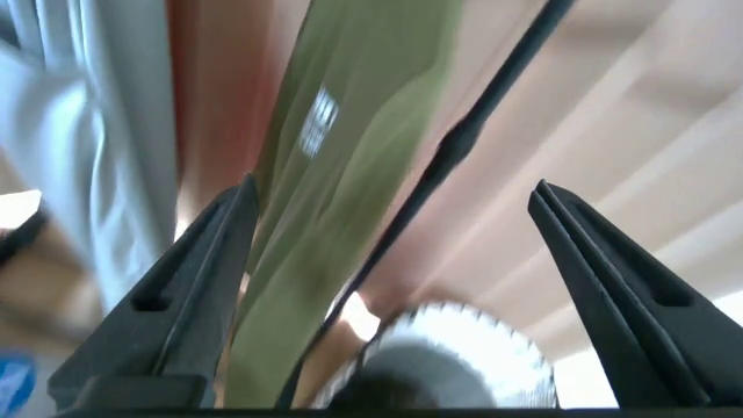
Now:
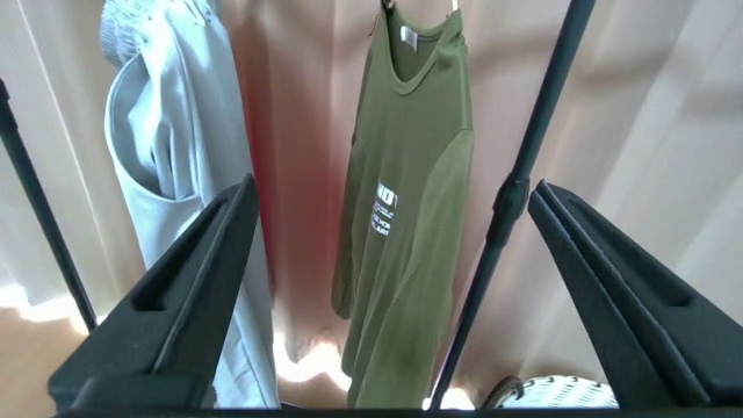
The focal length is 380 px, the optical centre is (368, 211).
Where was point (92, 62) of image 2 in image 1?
out of view
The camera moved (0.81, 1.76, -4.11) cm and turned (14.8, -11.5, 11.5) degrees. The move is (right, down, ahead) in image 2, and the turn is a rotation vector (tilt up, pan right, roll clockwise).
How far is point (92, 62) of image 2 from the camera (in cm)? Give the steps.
Same point in image 1: out of view, so can't triangulate
Depth ≈ 56.8 cm
